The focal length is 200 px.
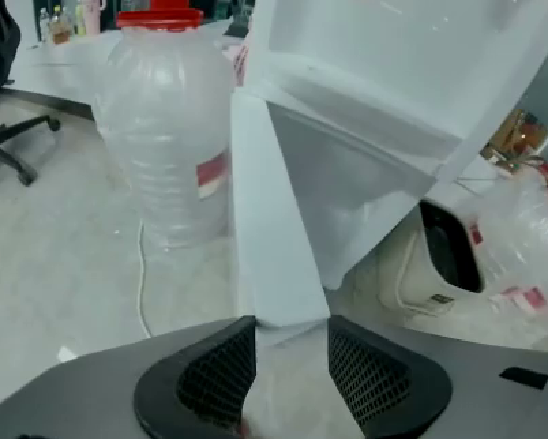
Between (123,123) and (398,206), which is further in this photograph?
(398,206)

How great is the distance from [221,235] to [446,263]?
0.614 metres

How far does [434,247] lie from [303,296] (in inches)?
21.78

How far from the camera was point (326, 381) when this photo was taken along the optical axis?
0.377 metres

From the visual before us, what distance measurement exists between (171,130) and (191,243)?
0.309 meters

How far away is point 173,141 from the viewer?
30.0 centimetres

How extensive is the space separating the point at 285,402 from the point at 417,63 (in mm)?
591

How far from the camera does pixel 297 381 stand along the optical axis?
14.68 inches

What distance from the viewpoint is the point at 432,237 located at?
1.584 ft

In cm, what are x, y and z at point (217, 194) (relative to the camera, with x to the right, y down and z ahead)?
(-12.6, -5.6, 45.0)

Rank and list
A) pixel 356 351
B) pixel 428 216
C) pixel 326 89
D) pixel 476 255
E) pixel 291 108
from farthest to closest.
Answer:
1. pixel 428 216
2. pixel 476 255
3. pixel 291 108
4. pixel 326 89
5. pixel 356 351

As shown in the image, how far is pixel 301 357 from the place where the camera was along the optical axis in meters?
0.403

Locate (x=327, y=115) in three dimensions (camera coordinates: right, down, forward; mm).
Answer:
(60, -119, 214)

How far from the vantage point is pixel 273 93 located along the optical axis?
22.7 cm

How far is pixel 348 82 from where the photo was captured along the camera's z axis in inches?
7.05

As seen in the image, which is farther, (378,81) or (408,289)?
(408,289)

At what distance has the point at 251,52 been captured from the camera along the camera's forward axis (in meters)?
0.204

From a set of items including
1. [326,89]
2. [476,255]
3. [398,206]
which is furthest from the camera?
[476,255]

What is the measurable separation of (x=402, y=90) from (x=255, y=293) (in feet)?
0.815

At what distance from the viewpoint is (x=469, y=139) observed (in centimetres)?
15.8

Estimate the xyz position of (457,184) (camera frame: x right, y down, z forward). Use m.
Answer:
(0.521, -0.098, 0.458)

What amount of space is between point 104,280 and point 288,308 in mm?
545

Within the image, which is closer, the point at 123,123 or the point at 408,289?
the point at 123,123
